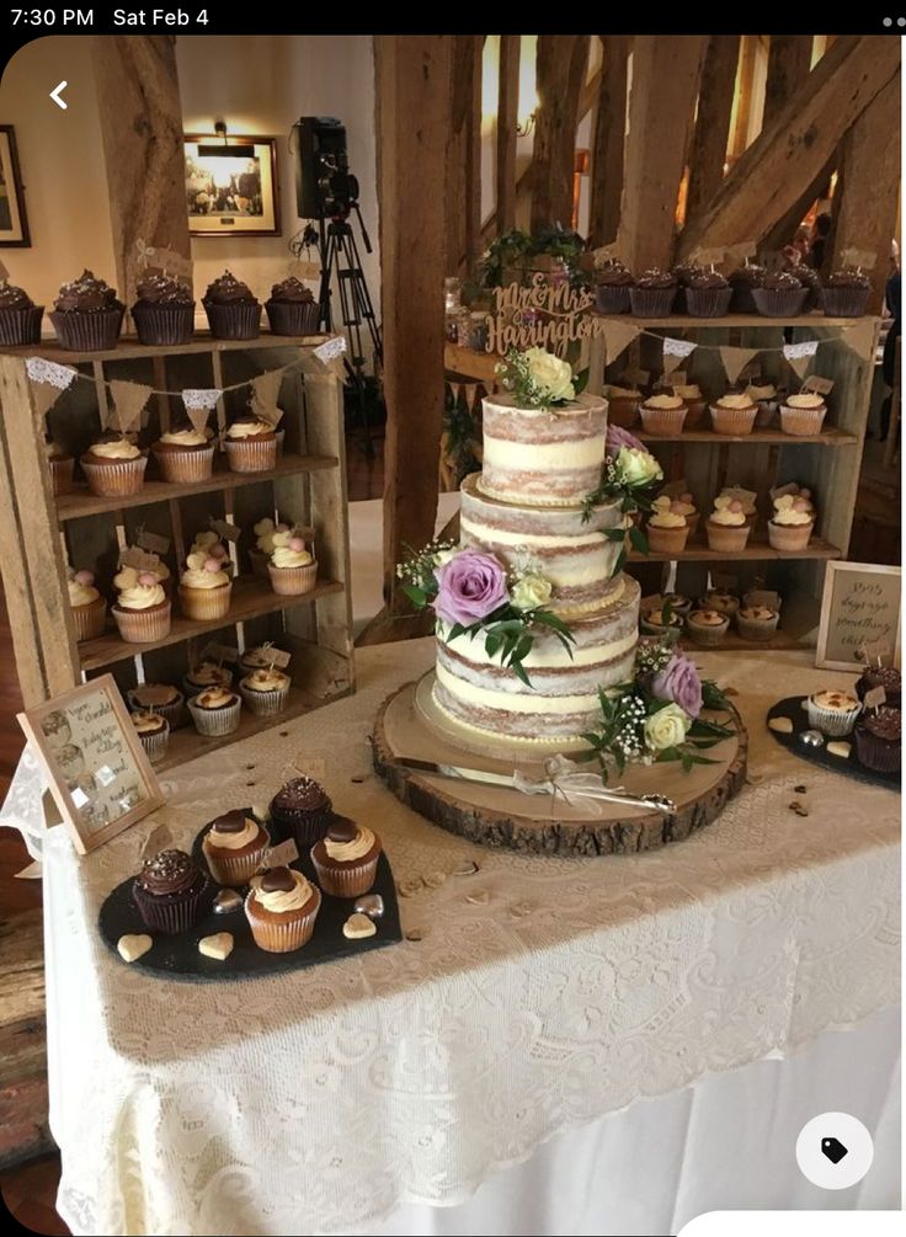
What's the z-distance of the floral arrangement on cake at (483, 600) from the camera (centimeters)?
167.1 centimeters
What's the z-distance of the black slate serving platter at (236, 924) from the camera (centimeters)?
155.8 centimeters
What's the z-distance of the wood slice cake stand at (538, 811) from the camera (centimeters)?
168.7 centimeters
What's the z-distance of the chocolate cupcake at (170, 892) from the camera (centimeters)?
152.9 centimeters
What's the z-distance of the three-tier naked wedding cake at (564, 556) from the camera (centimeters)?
171.9 centimeters
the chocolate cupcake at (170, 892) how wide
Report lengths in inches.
2.9 inches
